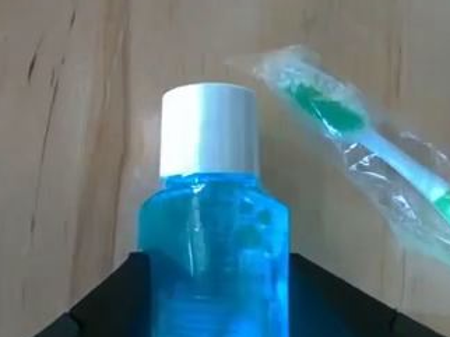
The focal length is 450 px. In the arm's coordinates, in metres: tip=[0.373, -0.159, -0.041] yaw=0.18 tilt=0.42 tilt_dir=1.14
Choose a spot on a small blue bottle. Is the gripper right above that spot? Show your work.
Small blue bottle: at (214, 232)
Spot straight below the gripper: (211, 275)
Error right in the picture ≈ -0.005 m
Error up in the picture ≈ 0.012 m
Picture right, in the arm's axes = (cos(yaw), sin(yaw)) = (cos(0.18), sin(0.18)) = (0.984, 0.179)
Picture up, in the arm's axes = (-sin(yaw), cos(yaw)) = (-0.179, 0.984)
Move = error right * picture right + error up * picture up = -0.005 * (0.984, 0.179) + 0.012 * (-0.179, 0.984) = (-0.007, 0.011) m
Target = tip + move = (0.373, -0.159) + (-0.007, 0.011) = (0.366, -0.148) m
Distance to move = sqrt((-0.007)^2 + 0.011^2) = 0.013 m
Lined up (within 0.02 m)? 0.013 < 0.02, so yes
